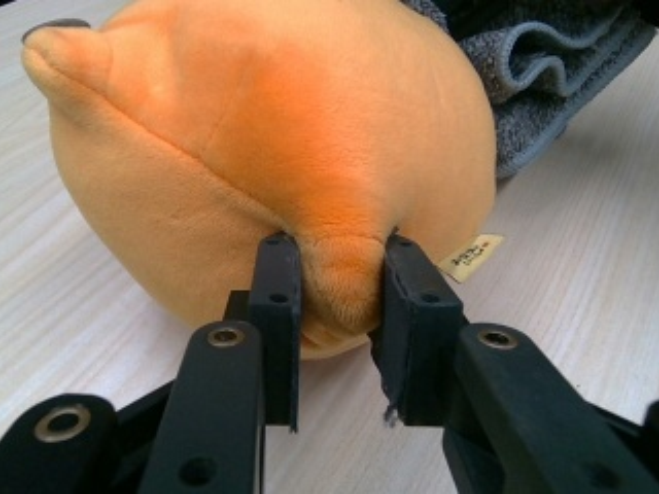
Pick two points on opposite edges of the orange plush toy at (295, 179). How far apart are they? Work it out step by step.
Real size ≈ 12.2 cm
Edges: (62, 179), (493, 179)
Size in pixels = 493 − 62 = 431 px
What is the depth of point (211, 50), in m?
0.11
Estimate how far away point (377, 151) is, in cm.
9.4
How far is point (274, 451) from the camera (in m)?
0.14
